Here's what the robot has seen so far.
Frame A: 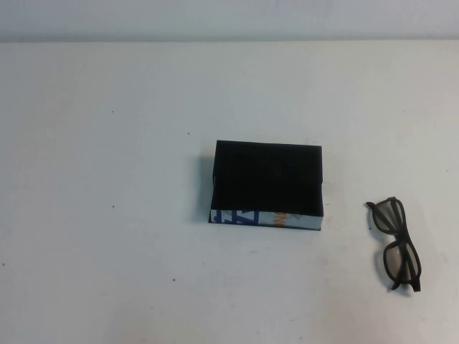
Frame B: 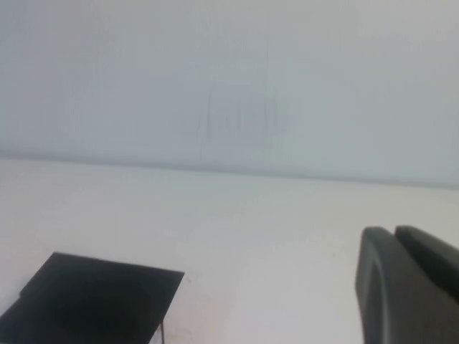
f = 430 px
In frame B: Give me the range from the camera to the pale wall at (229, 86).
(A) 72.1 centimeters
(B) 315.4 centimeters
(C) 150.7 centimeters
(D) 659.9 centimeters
A
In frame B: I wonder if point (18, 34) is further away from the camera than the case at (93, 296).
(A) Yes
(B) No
A
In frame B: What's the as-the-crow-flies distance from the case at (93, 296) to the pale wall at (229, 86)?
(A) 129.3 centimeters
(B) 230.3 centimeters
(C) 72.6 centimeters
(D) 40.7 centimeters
D
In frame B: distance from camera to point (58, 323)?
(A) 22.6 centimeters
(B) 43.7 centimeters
B
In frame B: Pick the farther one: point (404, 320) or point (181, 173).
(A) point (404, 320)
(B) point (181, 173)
B
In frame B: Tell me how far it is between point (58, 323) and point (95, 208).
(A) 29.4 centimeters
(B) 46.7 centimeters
A
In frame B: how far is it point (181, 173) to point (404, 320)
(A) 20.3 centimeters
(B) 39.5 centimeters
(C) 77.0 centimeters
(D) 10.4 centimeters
C
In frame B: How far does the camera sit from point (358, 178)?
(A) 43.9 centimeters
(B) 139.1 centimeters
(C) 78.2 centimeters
C
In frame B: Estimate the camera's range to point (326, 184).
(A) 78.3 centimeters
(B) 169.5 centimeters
A
